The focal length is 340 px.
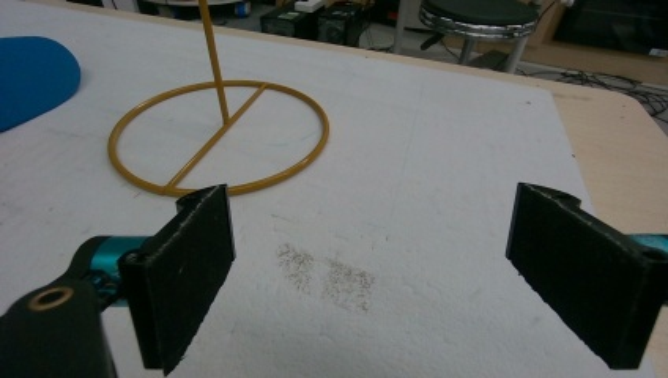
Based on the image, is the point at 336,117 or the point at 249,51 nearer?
the point at 336,117

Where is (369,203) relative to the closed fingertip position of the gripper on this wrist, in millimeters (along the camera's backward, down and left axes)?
(-95, 3, -13)

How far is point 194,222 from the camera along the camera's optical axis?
0.078 metres

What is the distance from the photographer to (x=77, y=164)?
0.222 m

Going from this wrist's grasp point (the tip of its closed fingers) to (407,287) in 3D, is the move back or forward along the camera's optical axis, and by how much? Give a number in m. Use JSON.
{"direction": "forward", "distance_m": 0.052}

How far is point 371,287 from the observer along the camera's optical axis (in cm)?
16.3

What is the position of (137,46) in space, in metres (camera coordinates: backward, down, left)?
(-0.384, -0.161, 0.221)

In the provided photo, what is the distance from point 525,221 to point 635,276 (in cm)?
3.5

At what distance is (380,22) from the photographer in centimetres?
252.2

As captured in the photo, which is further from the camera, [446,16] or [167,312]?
[446,16]

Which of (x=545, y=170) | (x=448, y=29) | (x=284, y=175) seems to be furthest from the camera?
(x=448, y=29)

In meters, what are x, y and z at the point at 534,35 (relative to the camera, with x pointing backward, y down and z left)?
(-2.020, -0.911, -1.197)

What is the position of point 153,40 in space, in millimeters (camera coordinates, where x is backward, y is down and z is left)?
(-401, -175, 212)

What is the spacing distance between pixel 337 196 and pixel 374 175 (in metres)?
0.032

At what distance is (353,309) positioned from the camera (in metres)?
0.154

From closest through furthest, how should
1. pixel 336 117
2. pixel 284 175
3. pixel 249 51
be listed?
pixel 284 175 → pixel 336 117 → pixel 249 51

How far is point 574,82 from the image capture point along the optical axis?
6.282 ft

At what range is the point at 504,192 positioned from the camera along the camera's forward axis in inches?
8.70

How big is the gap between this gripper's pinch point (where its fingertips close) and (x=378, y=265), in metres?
0.070

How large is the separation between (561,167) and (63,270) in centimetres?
30.9

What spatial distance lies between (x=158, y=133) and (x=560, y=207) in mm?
256

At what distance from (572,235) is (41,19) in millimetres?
607

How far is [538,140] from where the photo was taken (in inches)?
10.68

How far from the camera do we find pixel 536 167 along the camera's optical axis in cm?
24.3

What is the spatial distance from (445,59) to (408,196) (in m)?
2.211

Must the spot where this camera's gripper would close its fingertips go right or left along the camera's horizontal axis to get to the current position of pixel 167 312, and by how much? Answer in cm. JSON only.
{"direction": "left", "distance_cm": 4.0}

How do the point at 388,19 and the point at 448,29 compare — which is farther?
the point at 388,19
